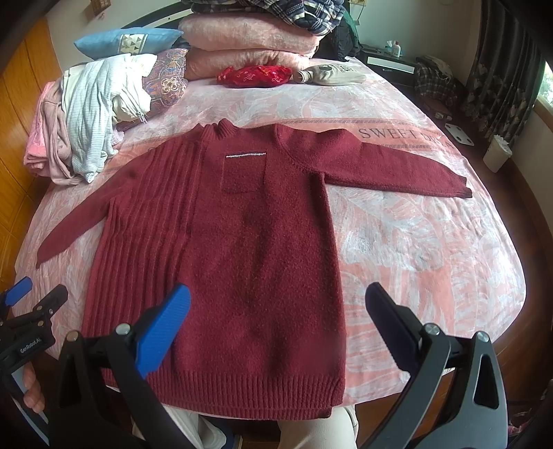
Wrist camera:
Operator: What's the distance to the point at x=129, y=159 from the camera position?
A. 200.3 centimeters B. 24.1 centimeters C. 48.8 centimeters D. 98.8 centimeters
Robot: C
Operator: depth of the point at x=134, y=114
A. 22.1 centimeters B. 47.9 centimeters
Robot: B
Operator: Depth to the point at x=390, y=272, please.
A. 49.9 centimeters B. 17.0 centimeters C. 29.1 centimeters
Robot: C
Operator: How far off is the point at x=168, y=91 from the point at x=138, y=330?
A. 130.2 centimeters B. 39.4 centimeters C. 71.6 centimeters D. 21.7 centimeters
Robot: C
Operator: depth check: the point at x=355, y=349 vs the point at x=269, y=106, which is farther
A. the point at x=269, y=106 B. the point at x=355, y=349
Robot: A
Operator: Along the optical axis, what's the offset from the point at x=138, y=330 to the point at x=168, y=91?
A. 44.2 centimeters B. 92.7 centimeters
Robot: A
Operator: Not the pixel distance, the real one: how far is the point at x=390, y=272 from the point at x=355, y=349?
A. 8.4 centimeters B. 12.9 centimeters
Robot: B
